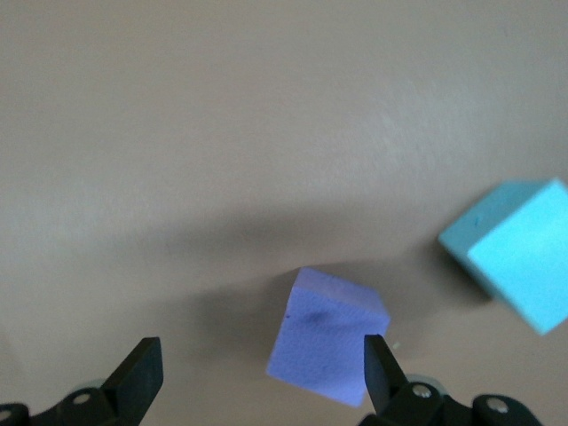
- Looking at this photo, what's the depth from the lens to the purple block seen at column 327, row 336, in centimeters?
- Approximately 20.1 cm
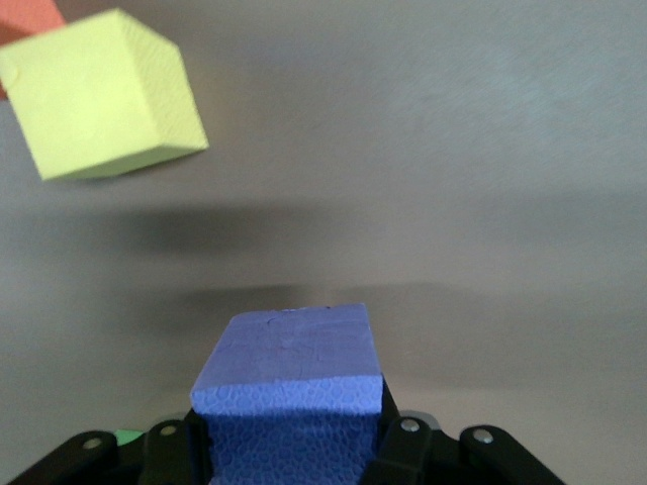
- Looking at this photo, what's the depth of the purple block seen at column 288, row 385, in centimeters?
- Approximately 11.5 cm
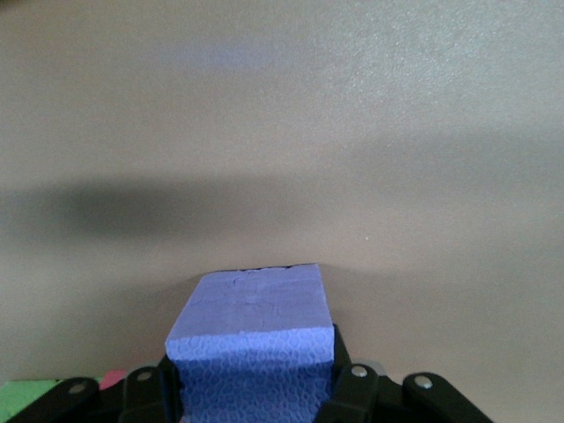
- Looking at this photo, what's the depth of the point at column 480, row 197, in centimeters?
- Approximately 16.6 cm
